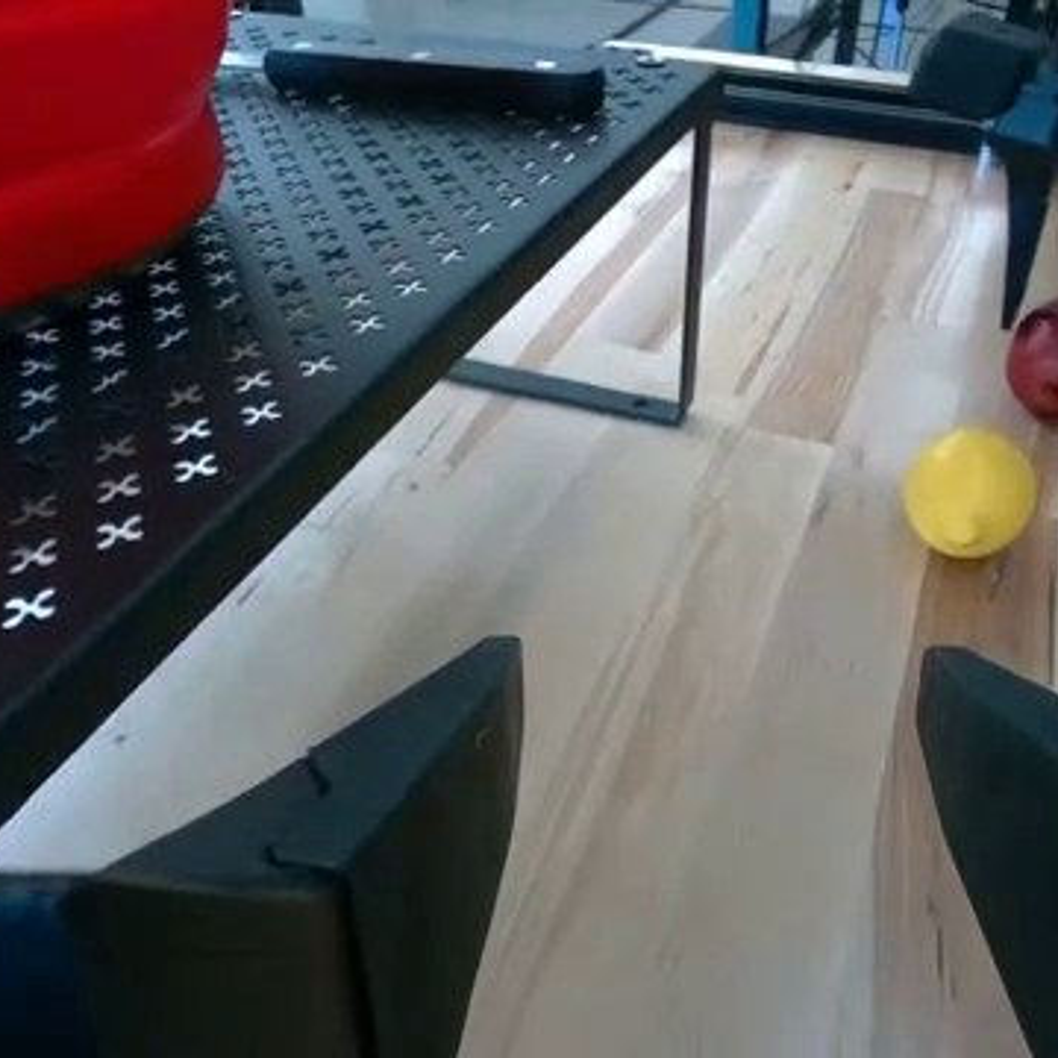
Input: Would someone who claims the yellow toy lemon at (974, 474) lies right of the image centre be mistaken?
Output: No
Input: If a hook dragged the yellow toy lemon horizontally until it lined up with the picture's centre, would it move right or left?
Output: Left
